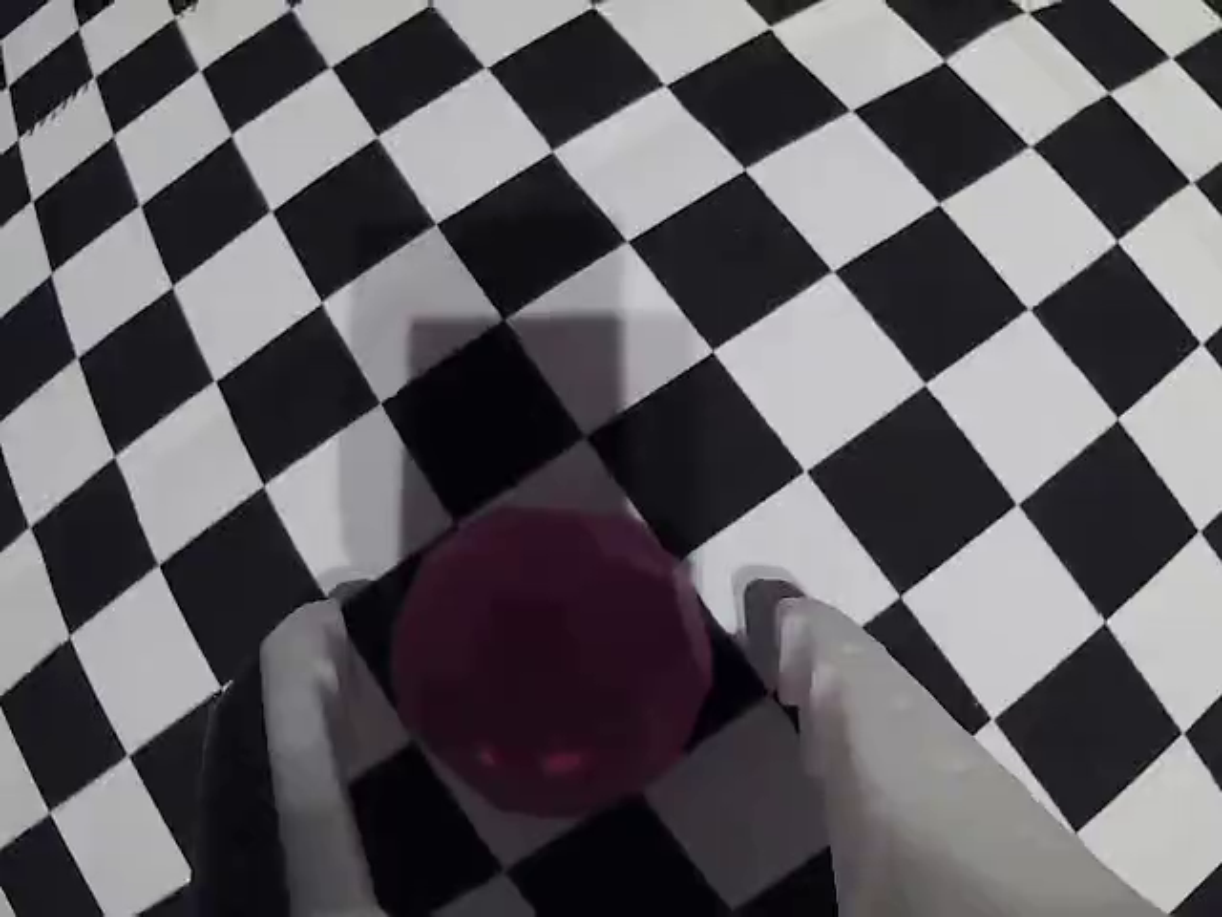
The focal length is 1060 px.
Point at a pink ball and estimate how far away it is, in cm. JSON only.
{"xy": [548, 661], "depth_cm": 9.9}
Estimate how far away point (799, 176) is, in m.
0.147
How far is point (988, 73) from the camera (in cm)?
15.2
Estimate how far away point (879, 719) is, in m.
0.093
